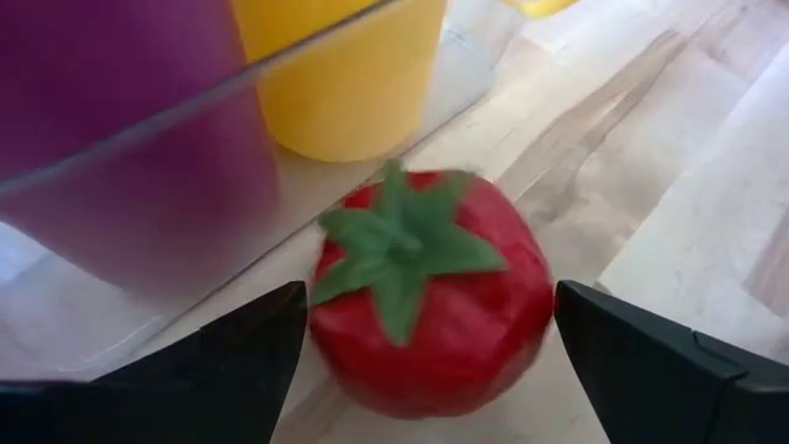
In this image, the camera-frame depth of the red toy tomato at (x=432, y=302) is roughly 0.082m.
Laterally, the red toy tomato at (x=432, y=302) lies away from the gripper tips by 0.003m left.
